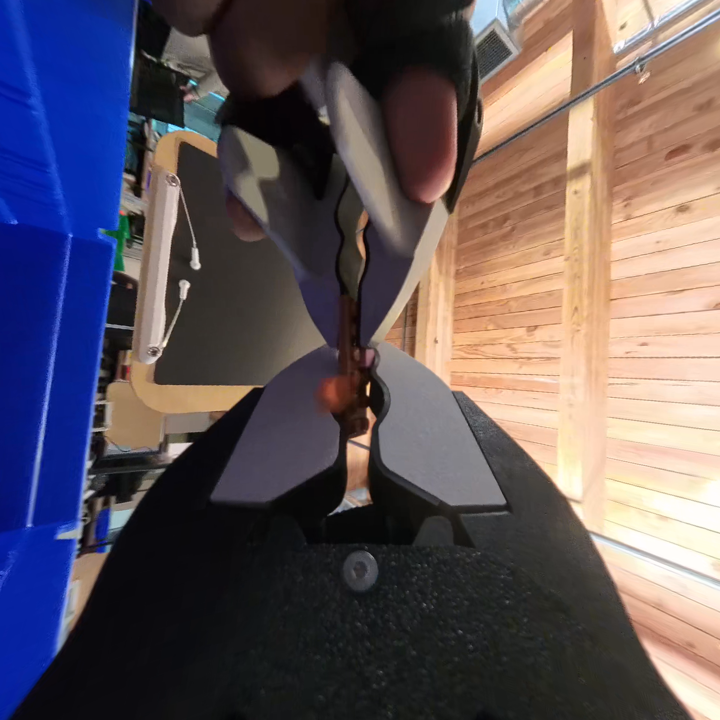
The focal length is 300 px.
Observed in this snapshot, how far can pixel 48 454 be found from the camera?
202 mm

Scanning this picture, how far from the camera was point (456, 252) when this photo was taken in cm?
306.2

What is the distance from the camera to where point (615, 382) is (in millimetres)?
1942

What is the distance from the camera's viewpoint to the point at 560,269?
2.270 metres

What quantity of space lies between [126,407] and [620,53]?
3.729 m

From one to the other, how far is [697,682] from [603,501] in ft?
2.824

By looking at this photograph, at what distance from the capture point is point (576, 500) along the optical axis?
68.05 inches

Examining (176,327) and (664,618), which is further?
(664,618)

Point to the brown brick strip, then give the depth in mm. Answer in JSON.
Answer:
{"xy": [350, 389], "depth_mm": 101}

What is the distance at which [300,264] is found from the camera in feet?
0.361

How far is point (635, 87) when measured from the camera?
200.1 cm

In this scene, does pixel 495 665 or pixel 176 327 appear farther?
pixel 176 327

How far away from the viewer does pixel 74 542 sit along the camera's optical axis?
0.187 meters

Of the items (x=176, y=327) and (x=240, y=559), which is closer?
(x=240, y=559)

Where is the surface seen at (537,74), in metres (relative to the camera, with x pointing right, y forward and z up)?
(1.497, 2.547, 2.404)

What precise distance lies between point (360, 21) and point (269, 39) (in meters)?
0.025

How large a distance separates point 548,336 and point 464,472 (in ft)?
8.642

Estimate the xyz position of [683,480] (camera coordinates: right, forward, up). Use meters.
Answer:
(1.774, 1.655, -0.658)
